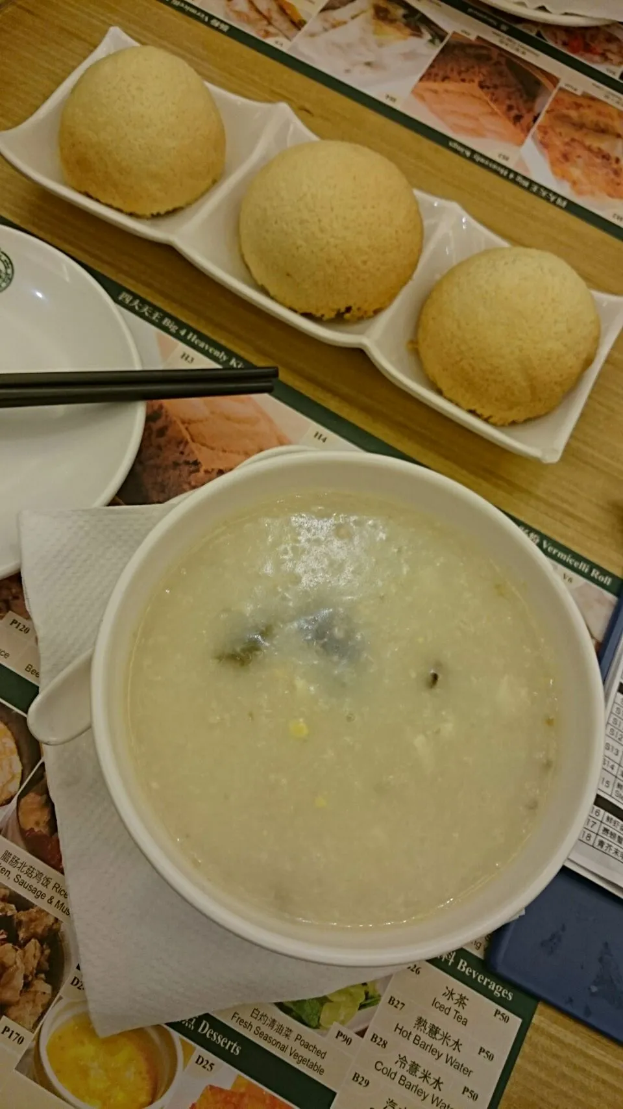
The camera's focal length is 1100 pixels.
I'm wondering whether the bowl of congee at (x=348, y=709) is less wide than 7 centimetres.
A) Yes B) No
Answer: B) No
I'm wondering whether the white ceramic bowl at (x=503, y=553) is less wide than 30 centimetres.
A) Yes B) No
Answer: A) Yes
I'm wondering whether the golden baked bun at (x=330, y=229) is less wide than 5 centimetres.
A) Yes B) No
Answer: B) No
